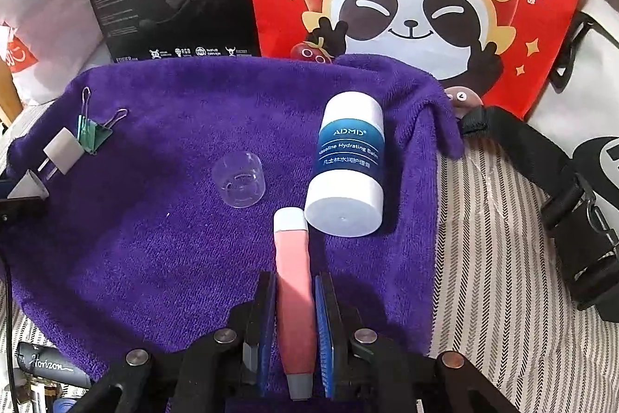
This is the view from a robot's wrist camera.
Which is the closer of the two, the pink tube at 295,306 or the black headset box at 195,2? The nearer one is the pink tube.
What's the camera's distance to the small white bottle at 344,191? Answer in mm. That's 115 millimetres.
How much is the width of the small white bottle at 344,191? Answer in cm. Something like 3.1 centimetres.
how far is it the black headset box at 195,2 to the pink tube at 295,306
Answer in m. About 0.248 metres.
